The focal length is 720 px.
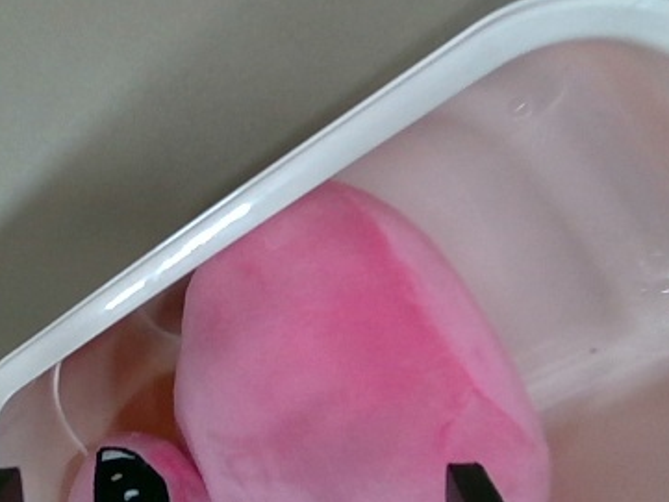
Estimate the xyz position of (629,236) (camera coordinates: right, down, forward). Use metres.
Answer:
(0.136, -0.007, 0.343)

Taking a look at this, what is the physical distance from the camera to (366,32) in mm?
345

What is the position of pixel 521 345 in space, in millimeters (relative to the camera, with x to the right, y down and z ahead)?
(95, 48, 376)

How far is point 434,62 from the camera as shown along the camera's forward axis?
0.211 meters

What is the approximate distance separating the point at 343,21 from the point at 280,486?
214mm

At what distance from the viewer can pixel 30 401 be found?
0.302 m

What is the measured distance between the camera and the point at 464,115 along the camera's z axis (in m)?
0.345

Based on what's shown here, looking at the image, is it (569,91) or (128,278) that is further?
(569,91)

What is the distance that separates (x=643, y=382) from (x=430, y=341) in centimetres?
14.9

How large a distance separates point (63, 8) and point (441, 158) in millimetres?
208

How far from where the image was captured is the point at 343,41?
34.8 centimetres

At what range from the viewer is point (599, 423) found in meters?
0.362

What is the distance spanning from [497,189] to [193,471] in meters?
0.191

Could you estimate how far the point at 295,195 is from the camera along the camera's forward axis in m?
0.229

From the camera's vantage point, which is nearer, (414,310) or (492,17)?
(492,17)

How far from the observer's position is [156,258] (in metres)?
0.245

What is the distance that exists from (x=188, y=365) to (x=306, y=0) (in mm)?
182

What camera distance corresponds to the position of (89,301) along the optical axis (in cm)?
25.6

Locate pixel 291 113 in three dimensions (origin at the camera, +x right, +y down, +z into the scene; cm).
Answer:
(-2.2, -7.0, 36.4)

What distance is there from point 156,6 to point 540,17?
0.217 metres

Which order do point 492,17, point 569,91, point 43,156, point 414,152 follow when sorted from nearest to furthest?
point 492,17, point 569,91, point 414,152, point 43,156

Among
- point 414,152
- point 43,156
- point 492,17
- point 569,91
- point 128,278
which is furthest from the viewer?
point 43,156

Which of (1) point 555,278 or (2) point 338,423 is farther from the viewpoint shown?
(1) point 555,278
